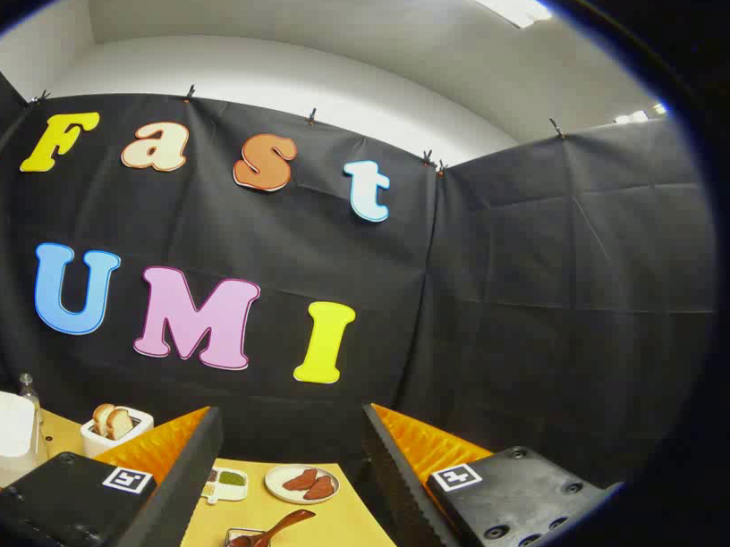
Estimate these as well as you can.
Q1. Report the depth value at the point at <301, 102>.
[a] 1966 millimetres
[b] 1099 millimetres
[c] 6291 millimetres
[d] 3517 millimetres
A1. [b]

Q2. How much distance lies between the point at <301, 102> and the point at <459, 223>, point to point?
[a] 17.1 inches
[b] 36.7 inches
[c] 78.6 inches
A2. [b]

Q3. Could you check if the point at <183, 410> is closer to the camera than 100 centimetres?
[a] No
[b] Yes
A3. [b]

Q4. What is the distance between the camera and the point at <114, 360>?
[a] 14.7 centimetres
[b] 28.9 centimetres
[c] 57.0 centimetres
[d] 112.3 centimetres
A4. [c]

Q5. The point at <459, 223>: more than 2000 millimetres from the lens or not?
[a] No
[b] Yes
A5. [a]

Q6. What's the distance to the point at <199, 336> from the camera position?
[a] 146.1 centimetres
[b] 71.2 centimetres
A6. [b]

